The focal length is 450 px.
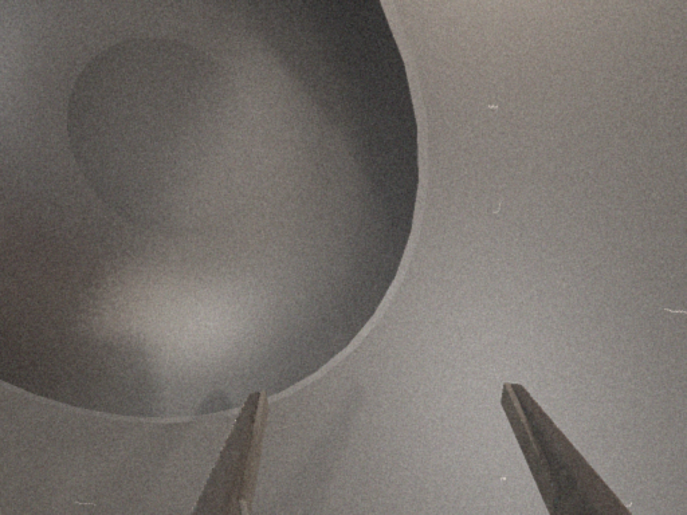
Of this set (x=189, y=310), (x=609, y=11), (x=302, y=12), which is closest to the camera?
(x=302, y=12)

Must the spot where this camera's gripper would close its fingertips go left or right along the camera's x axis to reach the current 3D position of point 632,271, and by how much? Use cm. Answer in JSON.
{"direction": "right", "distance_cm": 12.4}

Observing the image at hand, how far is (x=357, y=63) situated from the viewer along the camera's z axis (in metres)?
0.142

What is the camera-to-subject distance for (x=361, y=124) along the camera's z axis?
0.155m

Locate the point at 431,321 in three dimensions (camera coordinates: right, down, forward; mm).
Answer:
(44, 32, 224)

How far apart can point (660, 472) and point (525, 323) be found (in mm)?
148

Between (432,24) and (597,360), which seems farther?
(597,360)

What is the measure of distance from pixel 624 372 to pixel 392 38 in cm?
21.7

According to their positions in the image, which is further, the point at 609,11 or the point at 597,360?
the point at 597,360

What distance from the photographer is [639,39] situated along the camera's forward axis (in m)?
0.168

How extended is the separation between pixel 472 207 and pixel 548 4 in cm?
8.0

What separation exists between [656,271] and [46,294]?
27.2 centimetres

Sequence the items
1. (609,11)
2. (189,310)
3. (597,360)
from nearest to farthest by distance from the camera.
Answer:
(609,11) → (189,310) → (597,360)

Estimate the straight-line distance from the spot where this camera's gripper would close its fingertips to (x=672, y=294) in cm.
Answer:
17.4

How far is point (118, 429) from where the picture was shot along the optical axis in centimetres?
25.6

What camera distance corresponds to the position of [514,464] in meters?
0.269

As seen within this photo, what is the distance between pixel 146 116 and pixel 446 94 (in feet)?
0.386

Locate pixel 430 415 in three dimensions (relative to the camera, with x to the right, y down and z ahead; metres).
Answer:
(0.048, 0.088, 0.251)

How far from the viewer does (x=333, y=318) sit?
171 mm

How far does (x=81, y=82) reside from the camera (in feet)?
0.561

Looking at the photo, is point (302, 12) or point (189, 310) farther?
point (189, 310)

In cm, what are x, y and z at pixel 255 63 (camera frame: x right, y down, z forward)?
(-3.3, -7.2, 16.7)

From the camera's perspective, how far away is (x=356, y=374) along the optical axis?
0.239 metres

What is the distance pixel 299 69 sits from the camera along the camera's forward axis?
0.527ft

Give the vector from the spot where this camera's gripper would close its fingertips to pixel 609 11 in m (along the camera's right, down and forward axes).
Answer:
(0.086, -0.129, 0.038)

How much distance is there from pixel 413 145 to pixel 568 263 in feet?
0.396
